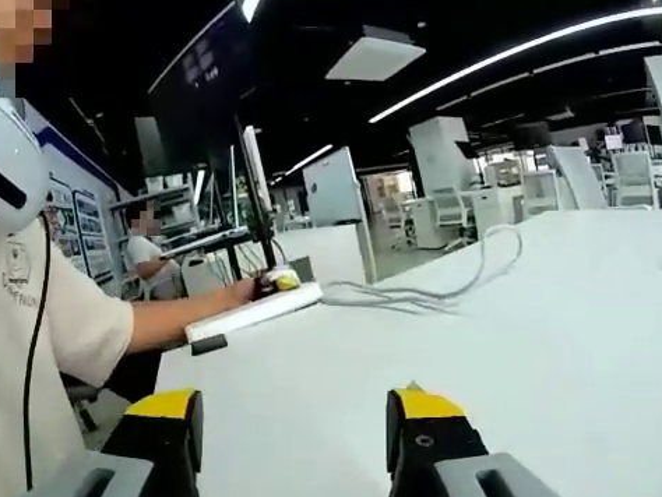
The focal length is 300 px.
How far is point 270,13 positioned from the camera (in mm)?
2025

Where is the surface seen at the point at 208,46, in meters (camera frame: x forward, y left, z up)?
(0.722, 0.366, 0.659)

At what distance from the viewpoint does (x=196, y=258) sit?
1.62m

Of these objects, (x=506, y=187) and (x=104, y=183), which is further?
(x=104, y=183)

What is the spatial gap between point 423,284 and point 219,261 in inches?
57.22

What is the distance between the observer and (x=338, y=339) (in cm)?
31.2

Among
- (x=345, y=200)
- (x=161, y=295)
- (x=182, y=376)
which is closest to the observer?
(x=182, y=376)

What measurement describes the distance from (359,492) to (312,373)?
0.14 m

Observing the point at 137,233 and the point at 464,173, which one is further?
the point at 464,173

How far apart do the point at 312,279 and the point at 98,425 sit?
5.193ft

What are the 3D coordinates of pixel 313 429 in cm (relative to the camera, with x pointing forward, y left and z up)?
(17.2, 0.9, -12.2)

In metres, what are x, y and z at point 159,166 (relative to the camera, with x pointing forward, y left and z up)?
(1.155, 0.776, 0.390)

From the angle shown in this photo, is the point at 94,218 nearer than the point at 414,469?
No

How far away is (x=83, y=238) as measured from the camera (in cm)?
243.0

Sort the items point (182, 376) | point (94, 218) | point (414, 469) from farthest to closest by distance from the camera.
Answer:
point (94, 218)
point (182, 376)
point (414, 469)

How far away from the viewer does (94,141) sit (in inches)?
115.09

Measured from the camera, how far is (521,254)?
454mm

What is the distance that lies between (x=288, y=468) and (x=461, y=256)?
51.5cm

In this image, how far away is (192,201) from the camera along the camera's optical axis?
4321 millimetres

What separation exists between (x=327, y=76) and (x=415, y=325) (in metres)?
3.60

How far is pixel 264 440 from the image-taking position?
0.541ft

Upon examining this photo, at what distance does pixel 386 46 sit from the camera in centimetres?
259.3

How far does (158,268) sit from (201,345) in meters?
1.80
